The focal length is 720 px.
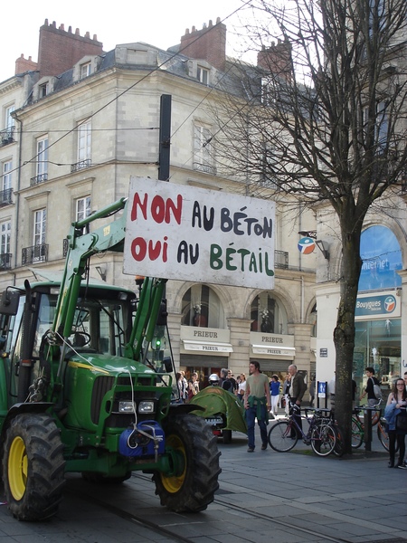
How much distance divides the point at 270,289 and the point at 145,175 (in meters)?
23.9

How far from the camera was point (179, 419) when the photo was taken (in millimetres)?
8117

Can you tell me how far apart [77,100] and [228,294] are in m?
11.7

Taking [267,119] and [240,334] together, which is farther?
[240,334]

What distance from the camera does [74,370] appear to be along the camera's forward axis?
26.5ft

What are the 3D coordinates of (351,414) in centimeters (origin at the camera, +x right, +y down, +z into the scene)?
(285, 276, 1386)

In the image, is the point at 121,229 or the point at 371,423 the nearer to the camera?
the point at 121,229

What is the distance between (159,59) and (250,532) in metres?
28.6

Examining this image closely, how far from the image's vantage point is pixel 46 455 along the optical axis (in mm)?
7066

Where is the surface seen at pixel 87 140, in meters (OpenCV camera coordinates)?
(-5.38, -6.06, 33.31)

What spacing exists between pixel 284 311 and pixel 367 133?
2407cm

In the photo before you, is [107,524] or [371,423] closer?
[107,524]

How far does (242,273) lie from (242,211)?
0.74 m

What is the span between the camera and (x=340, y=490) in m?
9.76

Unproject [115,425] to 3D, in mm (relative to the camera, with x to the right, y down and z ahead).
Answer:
(-915, 1600, 7461)

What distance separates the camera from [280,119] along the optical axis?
14078mm

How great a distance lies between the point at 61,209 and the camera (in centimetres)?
3434

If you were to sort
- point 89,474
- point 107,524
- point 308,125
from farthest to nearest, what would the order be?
point 308,125, point 89,474, point 107,524

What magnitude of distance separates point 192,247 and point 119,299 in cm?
186

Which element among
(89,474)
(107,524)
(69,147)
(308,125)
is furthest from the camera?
(69,147)

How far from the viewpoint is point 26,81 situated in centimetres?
3781

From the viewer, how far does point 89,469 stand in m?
7.65

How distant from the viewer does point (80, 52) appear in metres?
38.1
